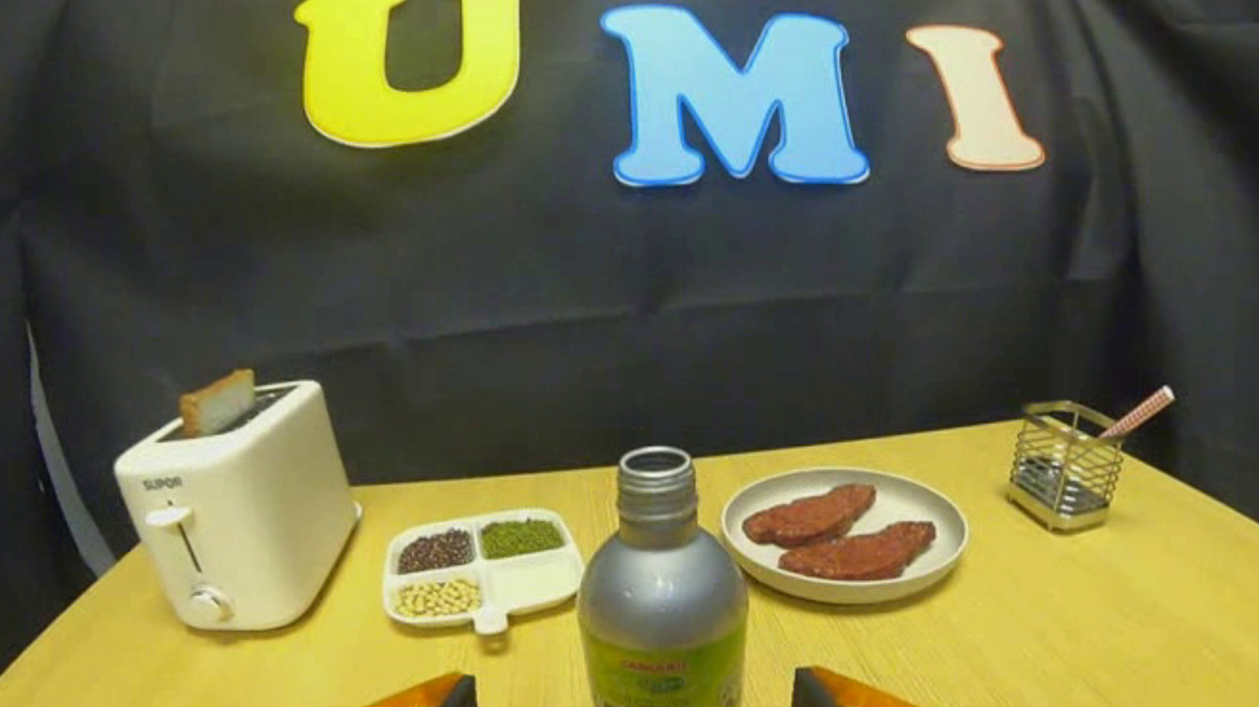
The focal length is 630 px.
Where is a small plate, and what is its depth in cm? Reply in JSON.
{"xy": [905, 502], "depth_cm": 51.0}
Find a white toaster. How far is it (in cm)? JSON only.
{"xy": [242, 506], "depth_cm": 35.8}
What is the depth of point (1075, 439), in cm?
45.2
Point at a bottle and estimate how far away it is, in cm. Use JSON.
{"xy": [660, 589], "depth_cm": 19.1}
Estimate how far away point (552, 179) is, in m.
0.68
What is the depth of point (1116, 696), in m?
0.26
